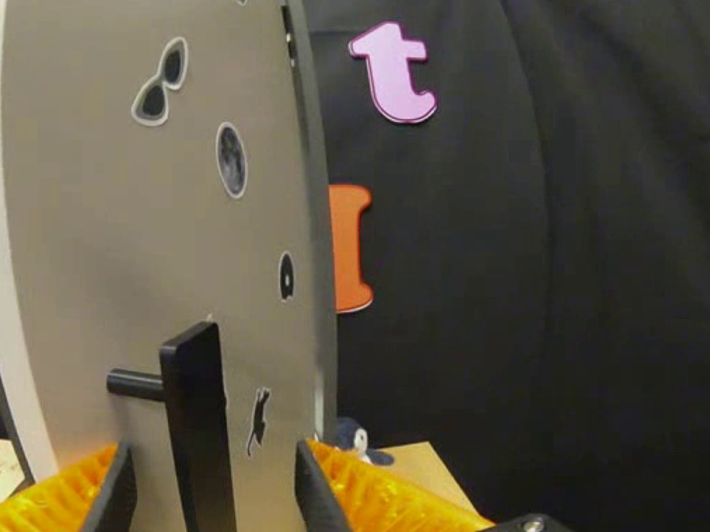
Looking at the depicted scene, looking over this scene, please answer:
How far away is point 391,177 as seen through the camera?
3.369 ft

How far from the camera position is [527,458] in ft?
3.827

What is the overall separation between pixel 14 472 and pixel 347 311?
0.776 meters

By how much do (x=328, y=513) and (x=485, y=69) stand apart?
1.189 metres

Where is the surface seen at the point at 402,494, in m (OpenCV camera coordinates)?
(0.018, 0.071, 0.112)

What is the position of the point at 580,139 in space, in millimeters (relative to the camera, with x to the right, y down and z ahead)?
(604, -347, 1034)

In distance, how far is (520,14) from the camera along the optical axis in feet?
3.456

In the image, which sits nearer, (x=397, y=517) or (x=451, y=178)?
(x=397, y=517)

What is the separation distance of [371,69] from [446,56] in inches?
8.05

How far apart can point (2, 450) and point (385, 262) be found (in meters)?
0.917

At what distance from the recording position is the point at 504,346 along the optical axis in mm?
1106

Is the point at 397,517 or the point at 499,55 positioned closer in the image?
the point at 397,517

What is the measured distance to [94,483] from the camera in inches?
4.17

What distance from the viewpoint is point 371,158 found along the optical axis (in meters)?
1.015

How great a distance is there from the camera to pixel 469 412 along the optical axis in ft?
3.657

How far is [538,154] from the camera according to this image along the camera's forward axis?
1079 mm
